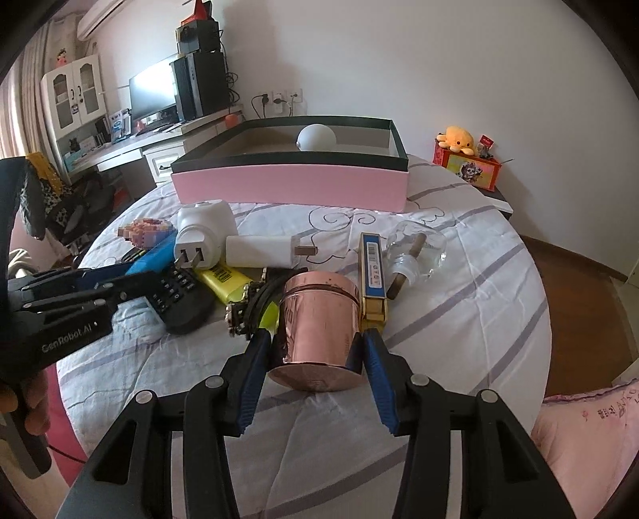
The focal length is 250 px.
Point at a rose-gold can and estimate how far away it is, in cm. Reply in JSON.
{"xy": [318, 339], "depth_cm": 10.1}
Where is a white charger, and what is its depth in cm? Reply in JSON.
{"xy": [205, 224], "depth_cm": 16.1}
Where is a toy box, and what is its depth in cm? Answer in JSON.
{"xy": [478, 172], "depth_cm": 91.4}
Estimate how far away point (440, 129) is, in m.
1.000
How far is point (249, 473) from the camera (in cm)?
8.6
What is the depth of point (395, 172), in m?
0.208
